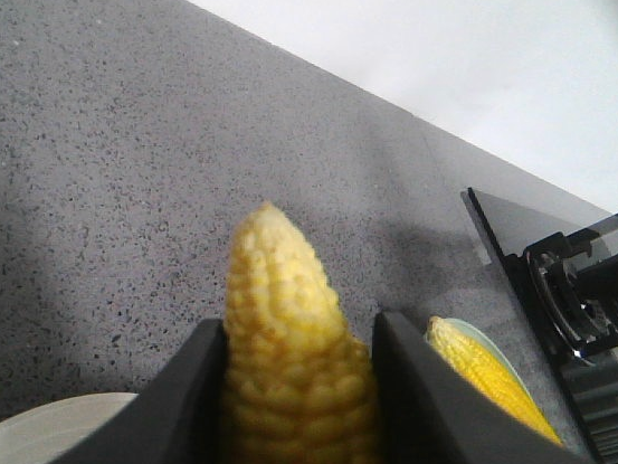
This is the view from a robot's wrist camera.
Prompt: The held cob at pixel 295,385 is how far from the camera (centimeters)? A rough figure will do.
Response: Approx. 10cm.

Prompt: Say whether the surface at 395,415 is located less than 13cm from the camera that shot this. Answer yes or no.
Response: Yes.

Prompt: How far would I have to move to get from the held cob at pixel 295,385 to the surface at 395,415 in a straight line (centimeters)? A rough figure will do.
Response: Approx. 2cm.

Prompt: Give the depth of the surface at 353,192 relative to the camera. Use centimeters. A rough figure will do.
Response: Approx. 50cm.

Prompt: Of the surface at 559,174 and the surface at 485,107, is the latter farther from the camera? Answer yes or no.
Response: No.

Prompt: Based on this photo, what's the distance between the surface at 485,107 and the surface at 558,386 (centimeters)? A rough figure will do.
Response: Approx. 38cm.

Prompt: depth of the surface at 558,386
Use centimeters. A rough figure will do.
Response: Approx. 67cm.

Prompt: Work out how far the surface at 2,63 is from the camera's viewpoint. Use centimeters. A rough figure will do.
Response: Approx. 28cm.

